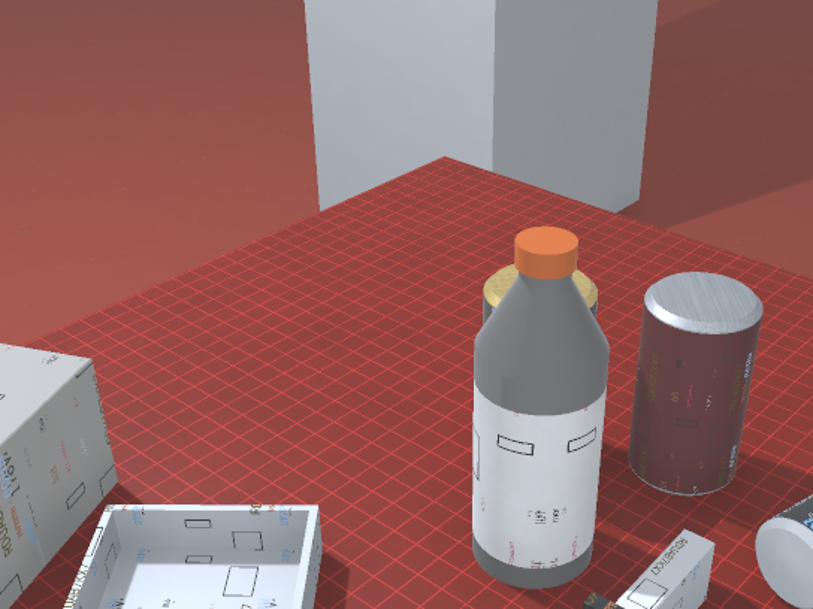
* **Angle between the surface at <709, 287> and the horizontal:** 0°
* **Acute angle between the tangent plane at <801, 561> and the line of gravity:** 0°
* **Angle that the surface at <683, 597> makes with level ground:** 90°
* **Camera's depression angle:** 30°
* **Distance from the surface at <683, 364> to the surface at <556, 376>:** 117mm
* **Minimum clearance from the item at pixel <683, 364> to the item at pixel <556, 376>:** 55mm
